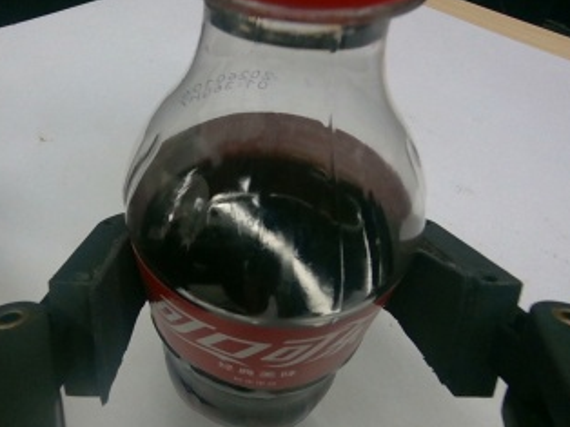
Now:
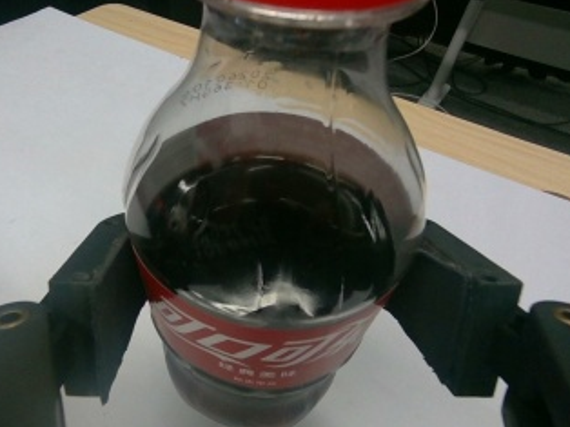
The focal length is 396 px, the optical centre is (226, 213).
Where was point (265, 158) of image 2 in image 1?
moved
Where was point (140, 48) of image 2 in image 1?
out of view
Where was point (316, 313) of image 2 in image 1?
moved
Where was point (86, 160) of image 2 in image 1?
hidden
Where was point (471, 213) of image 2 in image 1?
out of view
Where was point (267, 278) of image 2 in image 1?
moved
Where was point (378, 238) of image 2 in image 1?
on the gripper
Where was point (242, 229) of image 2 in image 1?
moved
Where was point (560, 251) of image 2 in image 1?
out of view
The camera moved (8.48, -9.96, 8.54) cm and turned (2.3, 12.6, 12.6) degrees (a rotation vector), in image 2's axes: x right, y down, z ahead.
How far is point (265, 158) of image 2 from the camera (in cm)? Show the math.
In image 1: it moved, so can't triangulate
Depth: about 6.7 cm
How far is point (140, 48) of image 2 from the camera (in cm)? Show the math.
In image 1: out of view, so can't triangulate
Depth: about 39.8 cm
